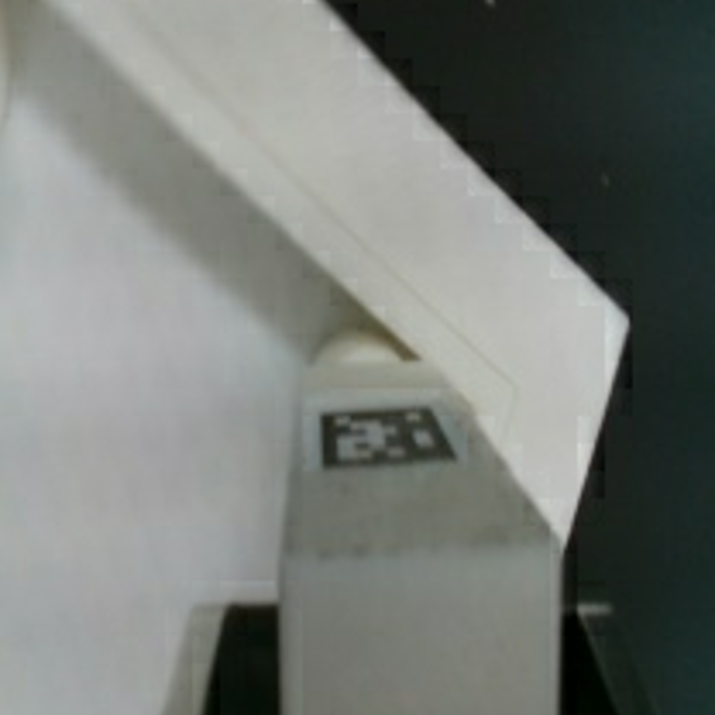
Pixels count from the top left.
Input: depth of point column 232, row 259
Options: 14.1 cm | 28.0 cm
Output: 14.1 cm
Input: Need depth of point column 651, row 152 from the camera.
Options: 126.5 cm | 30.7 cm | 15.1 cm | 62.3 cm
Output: 15.1 cm
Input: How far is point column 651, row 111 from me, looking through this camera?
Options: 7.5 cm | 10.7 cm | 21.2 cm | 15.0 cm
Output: 15.0 cm
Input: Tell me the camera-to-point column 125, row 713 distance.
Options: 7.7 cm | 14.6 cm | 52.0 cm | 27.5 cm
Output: 14.6 cm
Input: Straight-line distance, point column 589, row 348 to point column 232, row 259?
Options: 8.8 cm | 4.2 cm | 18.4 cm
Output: 8.8 cm
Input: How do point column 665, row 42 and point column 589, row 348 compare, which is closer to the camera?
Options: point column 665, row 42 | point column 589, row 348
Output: point column 589, row 348
